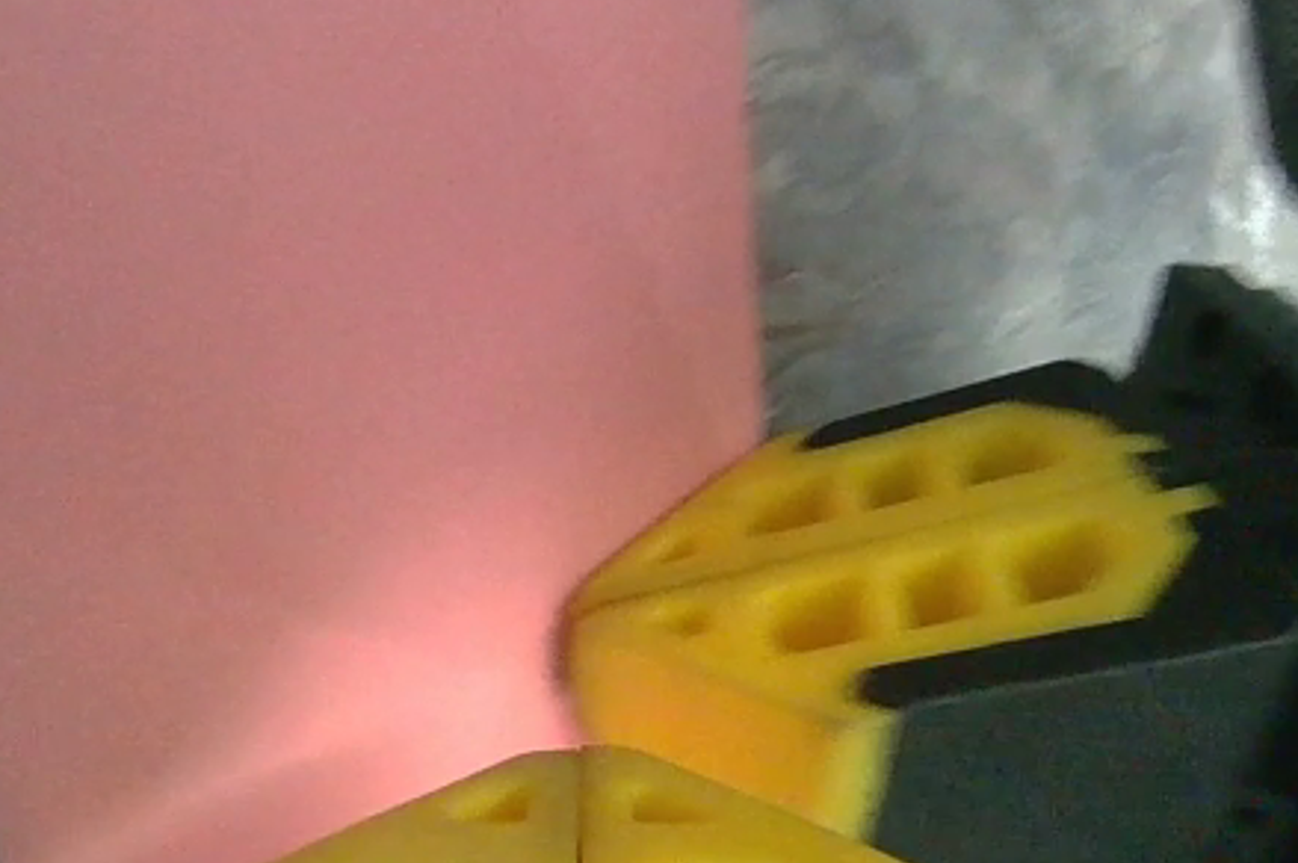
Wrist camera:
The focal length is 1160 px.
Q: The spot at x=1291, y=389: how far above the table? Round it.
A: 0.05 meters.
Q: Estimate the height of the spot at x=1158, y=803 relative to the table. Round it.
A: 0.06 meters.
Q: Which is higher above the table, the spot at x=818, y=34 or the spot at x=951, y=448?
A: The spot at x=951, y=448.
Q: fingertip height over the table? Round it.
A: 0.03 meters.
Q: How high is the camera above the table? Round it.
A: 0.08 meters.
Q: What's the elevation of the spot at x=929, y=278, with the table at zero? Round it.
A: 0.00 meters.
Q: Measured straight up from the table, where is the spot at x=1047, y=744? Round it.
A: 0.05 meters.
